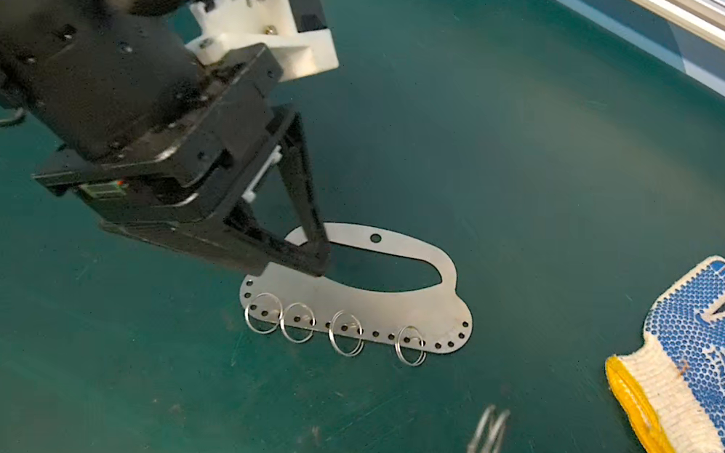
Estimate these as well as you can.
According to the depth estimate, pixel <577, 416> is 285 mm from the camera.
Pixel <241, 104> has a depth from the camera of 200 mm.
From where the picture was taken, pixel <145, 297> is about 336 mm away.
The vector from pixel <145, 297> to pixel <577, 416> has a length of 276 mm.
